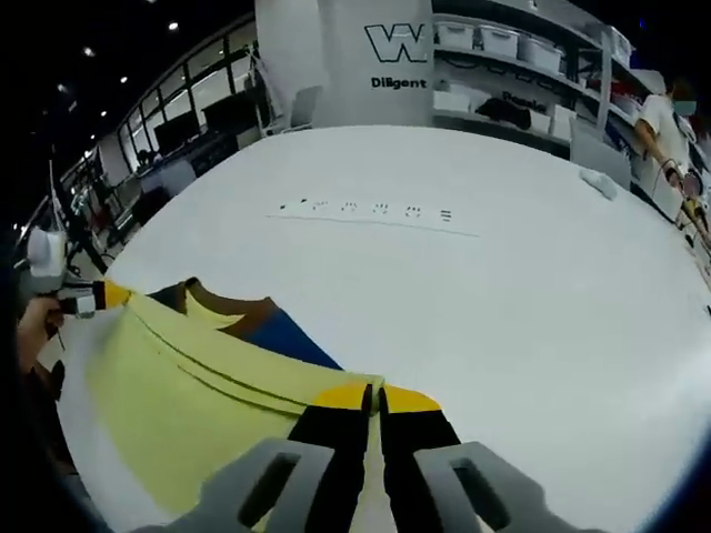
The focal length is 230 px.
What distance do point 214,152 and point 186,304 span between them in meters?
2.06

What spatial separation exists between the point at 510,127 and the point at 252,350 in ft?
6.47

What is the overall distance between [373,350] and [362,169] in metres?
0.34

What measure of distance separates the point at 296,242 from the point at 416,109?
2.30 m

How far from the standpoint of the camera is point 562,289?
7.26 inches

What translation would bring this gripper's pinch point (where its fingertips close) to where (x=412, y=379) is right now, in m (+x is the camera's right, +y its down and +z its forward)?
(0.020, 0.015, 0.021)

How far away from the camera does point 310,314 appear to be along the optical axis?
0.621 feet

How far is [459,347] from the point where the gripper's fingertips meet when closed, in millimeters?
66

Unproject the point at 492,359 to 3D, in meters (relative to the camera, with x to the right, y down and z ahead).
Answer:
(0.094, 0.061, 0.150)

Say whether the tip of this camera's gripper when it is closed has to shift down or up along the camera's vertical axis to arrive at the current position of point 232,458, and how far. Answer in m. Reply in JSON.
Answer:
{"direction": "down", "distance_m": 0.066}

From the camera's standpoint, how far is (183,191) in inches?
19.44

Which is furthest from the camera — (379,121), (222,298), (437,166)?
(379,121)

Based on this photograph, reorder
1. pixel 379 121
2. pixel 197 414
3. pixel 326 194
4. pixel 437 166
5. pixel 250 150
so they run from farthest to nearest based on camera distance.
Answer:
pixel 379 121 → pixel 250 150 → pixel 437 166 → pixel 326 194 → pixel 197 414

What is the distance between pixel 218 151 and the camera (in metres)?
1.53

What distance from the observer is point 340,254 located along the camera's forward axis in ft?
0.78

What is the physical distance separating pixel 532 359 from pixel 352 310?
15.5 cm

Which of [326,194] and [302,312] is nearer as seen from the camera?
[302,312]

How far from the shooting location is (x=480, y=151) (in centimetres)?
47.8

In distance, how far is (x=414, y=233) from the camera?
0.25 metres

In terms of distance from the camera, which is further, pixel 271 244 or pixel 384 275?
pixel 271 244

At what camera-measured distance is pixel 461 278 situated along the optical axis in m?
0.21

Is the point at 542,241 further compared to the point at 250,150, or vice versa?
the point at 250,150

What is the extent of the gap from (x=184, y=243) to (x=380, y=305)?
331mm

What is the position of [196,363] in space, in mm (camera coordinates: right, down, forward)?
(-145, 73, 149)

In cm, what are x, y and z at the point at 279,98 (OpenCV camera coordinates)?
(-84.0, -170.6, 162.6)

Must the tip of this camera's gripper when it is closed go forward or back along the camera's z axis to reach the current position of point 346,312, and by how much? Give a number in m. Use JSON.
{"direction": "forward", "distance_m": 0.062}

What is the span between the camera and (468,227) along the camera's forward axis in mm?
259
